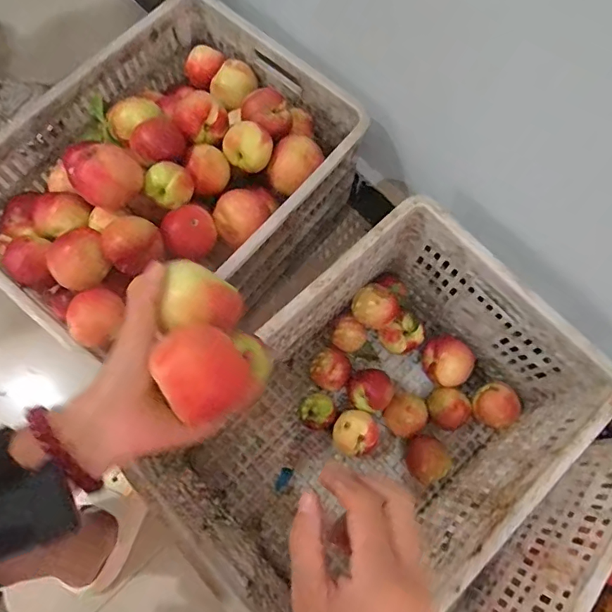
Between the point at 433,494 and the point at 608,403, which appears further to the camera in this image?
the point at 433,494

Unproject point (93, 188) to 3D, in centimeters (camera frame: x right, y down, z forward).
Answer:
(-23.6, -13.0, 52.9)

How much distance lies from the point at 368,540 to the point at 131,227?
1.355 ft

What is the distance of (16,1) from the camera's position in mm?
1004

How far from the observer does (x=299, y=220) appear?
0.69m

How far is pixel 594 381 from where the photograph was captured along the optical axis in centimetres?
57.5

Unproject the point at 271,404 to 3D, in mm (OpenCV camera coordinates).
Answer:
(-54, 158, 762)

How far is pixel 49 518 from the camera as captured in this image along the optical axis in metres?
0.25

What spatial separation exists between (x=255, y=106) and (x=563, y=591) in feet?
2.25

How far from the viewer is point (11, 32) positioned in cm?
97.2

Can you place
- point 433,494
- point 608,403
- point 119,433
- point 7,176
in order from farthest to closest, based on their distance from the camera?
point 433,494
point 7,176
point 608,403
point 119,433

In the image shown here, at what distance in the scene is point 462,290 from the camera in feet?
2.16

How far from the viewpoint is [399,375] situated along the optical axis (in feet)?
2.61

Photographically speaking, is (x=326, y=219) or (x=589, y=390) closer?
(x=589, y=390)

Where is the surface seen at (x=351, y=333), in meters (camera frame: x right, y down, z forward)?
(0.071, 0.043, 0.749)

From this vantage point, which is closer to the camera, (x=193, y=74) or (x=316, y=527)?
(x=316, y=527)

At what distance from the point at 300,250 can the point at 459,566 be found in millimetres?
490

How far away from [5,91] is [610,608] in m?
1.25

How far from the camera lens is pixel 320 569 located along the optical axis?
0.881 feet

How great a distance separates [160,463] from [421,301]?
1.551 feet

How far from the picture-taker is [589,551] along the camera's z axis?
529 mm

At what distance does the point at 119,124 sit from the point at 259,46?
237mm

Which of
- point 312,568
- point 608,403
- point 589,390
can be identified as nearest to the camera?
point 312,568
